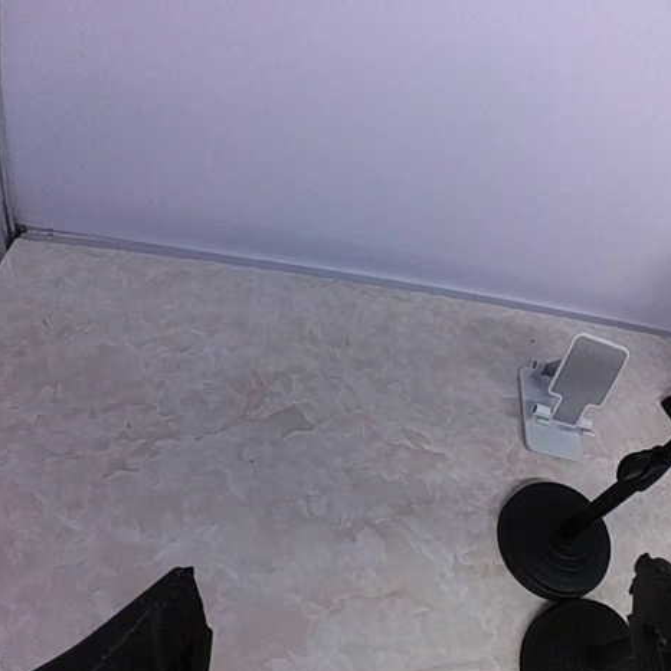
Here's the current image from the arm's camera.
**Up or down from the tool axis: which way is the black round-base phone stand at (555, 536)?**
down

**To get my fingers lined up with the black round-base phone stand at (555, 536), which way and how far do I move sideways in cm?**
12.2 right

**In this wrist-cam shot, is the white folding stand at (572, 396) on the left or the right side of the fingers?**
right

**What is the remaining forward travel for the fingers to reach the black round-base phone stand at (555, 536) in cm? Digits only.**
22.7

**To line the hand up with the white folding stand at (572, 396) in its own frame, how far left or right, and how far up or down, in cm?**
15.5 right and 16.5 down

